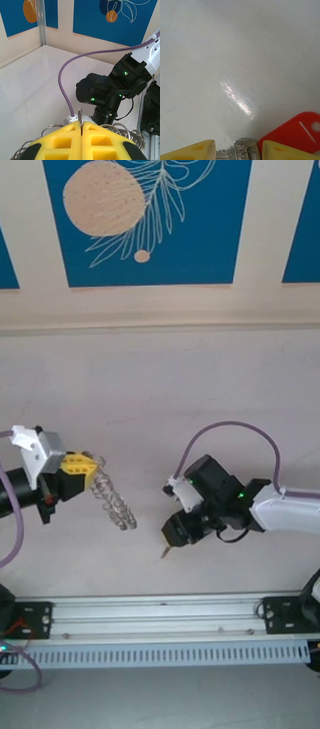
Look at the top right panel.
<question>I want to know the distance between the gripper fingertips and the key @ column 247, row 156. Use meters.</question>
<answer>0.016 m from the fingertips.</answer>
